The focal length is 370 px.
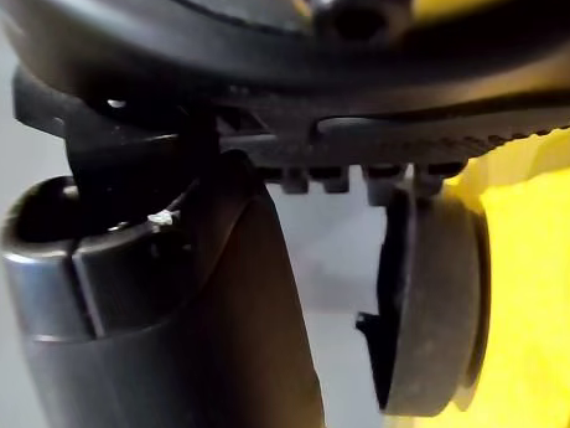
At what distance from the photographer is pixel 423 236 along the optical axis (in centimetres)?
17.5

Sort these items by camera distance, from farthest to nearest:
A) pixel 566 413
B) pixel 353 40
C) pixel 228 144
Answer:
pixel 566 413, pixel 228 144, pixel 353 40

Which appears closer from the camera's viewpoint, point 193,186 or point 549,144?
point 193,186

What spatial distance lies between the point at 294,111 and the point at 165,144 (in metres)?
0.024

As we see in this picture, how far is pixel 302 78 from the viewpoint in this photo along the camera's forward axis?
0.063 m

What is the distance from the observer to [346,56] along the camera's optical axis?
0.060 meters

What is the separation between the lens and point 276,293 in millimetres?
78

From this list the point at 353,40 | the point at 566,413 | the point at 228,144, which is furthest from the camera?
the point at 566,413

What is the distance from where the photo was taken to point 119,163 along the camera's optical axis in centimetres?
6.8

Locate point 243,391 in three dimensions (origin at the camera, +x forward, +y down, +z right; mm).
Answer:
(64, 30, -7)

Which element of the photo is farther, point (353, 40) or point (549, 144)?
point (549, 144)

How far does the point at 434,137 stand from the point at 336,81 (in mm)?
24

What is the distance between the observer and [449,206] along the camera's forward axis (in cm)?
17.5

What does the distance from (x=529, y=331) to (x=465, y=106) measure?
0.420 feet

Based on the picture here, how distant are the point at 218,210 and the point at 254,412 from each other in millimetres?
36

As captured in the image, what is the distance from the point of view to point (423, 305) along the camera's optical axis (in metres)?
0.177

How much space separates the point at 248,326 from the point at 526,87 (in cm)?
6.3

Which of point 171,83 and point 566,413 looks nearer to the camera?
point 171,83

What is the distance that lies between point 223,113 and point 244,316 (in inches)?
1.50

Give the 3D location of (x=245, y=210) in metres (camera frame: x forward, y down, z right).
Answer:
(0.071, -0.001, -0.007)

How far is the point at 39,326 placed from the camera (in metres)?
0.060

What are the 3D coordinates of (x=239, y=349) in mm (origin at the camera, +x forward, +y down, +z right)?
(65, 23, -8)

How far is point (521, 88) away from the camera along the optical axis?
60mm
